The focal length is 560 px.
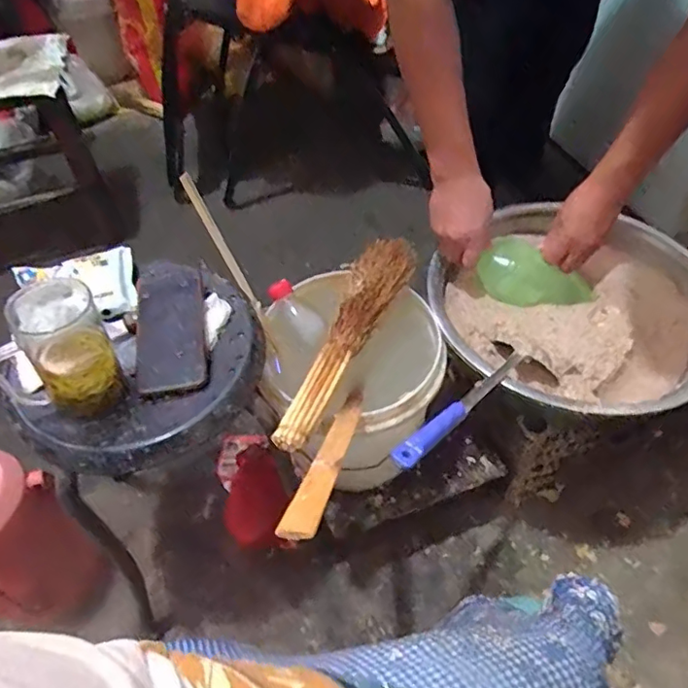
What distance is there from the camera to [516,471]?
36.94 inches

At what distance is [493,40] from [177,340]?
884 mm

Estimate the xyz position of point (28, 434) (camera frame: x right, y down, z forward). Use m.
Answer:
(-0.332, 0.096, 0.594)

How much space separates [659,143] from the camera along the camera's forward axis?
2.320 feet

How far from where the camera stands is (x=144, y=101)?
1736 mm

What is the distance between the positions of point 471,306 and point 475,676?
53.9cm

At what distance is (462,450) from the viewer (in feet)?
2.947

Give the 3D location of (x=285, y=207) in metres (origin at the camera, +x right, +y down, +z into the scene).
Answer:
(-0.162, -0.377, 1.554)

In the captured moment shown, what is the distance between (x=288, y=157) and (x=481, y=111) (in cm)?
68.7

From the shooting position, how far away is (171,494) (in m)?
1.052

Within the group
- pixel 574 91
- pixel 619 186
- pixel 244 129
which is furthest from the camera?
pixel 244 129

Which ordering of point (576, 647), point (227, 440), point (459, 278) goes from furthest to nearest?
point (227, 440), point (459, 278), point (576, 647)

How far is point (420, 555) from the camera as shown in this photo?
37.85 inches

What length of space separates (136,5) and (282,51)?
0.373m

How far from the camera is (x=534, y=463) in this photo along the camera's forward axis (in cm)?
92.9

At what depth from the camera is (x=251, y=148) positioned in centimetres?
161.8

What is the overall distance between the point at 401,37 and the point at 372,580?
81.6 cm

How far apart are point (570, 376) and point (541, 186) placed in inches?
30.96

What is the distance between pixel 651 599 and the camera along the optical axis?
898 mm

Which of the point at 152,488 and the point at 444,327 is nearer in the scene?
the point at 444,327

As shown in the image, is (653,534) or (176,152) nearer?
(653,534)

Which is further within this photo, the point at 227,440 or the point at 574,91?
the point at 574,91

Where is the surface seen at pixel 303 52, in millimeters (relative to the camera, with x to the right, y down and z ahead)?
(-111, -803, 1554)
